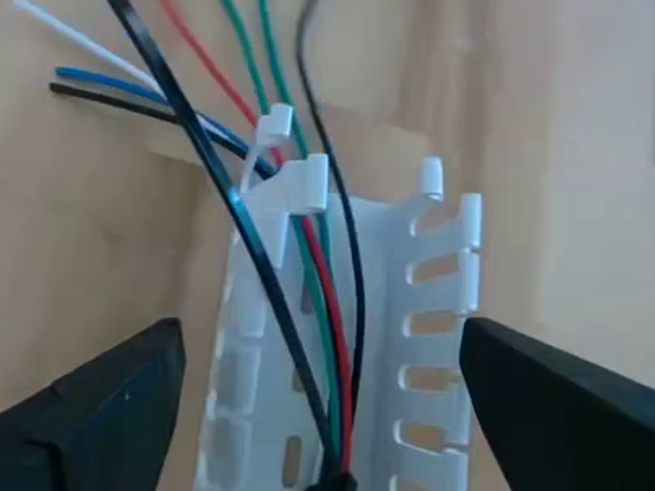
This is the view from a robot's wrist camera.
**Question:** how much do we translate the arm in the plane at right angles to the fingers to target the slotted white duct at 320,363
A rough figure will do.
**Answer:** Just 1 mm to the left and 18 mm down.

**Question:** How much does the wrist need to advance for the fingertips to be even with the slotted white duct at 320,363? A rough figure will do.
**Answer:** Looks like 23 mm.

